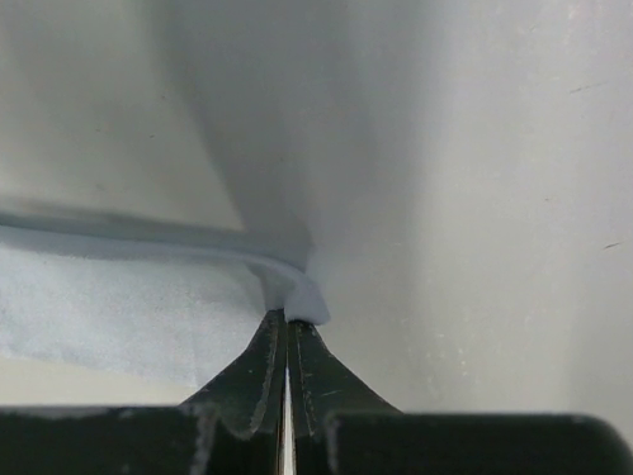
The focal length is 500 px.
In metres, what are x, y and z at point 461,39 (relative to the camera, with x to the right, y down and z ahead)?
(0.029, -0.039, 0.102)

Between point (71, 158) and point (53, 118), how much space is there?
0.038ft

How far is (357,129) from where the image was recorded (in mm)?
117

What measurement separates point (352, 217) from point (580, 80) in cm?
5.7

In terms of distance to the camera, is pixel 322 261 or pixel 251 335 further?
pixel 251 335

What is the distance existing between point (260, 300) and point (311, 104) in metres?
0.063

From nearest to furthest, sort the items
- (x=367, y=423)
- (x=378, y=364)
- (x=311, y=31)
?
(x=367, y=423), (x=311, y=31), (x=378, y=364)

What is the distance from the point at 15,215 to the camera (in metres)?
0.152

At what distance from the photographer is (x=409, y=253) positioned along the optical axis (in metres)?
0.133

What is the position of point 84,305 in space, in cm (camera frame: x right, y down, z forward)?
(-8.1, 2.4, 16.9)

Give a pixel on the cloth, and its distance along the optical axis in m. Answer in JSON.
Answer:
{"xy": [122, 307], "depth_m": 0.165}

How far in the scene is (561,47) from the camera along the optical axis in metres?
0.100

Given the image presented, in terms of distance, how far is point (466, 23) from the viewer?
101mm

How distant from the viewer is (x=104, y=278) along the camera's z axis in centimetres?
15.7

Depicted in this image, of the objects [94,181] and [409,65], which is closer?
[409,65]

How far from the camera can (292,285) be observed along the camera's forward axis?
0.144 metres

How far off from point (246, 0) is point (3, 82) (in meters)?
0.071

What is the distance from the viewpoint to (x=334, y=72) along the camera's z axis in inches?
4.35
